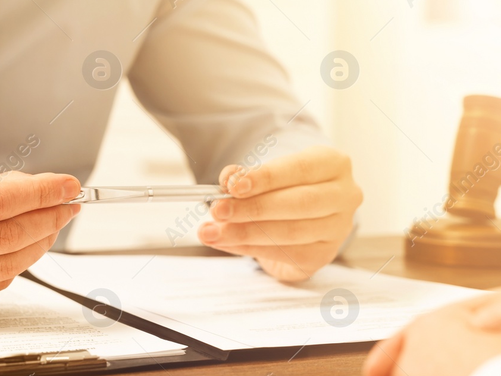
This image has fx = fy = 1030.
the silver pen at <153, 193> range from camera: 64.0 cm.
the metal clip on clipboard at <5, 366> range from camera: 53.0 cm.
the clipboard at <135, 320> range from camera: 63.2 cm.
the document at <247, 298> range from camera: 70.4 cm.
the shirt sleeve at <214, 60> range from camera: 113.4 cm.
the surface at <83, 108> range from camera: 108.8 cm.
